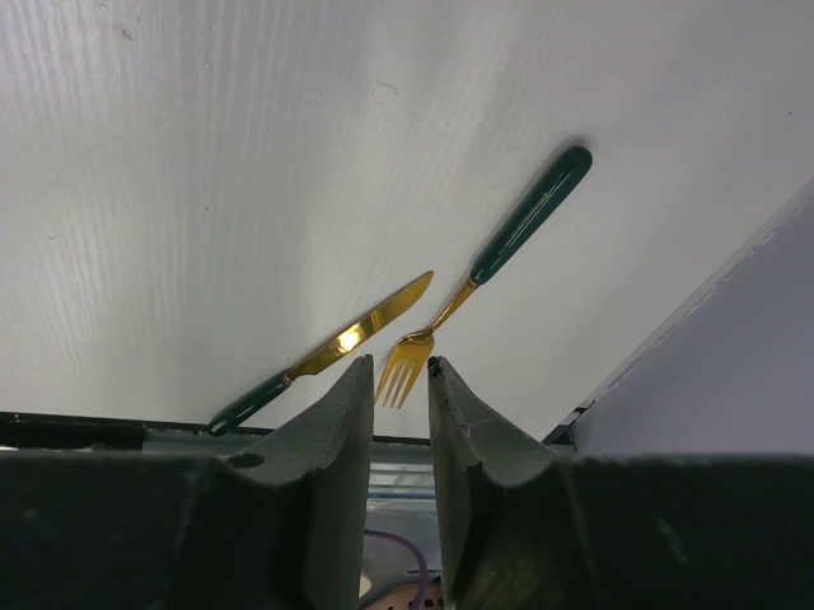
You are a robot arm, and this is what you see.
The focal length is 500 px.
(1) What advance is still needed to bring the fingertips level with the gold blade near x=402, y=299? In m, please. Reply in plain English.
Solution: Depth-wise, along the approach, the gold blade near x=402, y=299 lies in front of the fingers by 0.091m.
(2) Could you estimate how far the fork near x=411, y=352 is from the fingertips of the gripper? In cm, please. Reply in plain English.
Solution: The Euclidean distance from the gripper fingertips to the fork near x=411, y=352 is 15.4cm.
